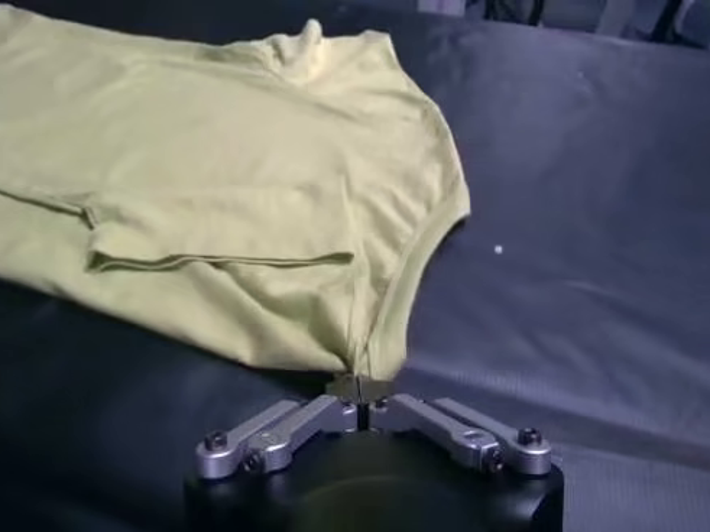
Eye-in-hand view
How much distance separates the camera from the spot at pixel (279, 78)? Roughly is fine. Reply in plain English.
The spot at pixel (279, 78) is at a depth of 45 cm.
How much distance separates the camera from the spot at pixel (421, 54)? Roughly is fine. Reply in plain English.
The spot at pixel (421, 54) is at a depth of 52 cm.
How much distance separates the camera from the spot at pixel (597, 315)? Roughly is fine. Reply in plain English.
The spot at pixel (597, 315) is at a depth of 30 cm.
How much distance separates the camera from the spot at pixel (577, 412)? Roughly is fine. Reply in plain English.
The spot at pixel (577, 412) is at a depth of 25 cm.
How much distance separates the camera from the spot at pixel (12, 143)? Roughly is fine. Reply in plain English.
The spot at pixel (12, 143) is at a depth of 39 cm.
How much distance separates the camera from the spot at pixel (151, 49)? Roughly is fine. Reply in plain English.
The spot at pixel (151, 49) is at a depth of 49 cm.
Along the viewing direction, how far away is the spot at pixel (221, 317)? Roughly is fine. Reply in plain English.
From the viewpoint of this photo, the spot at pixel (221, 317) is 28 cm away.
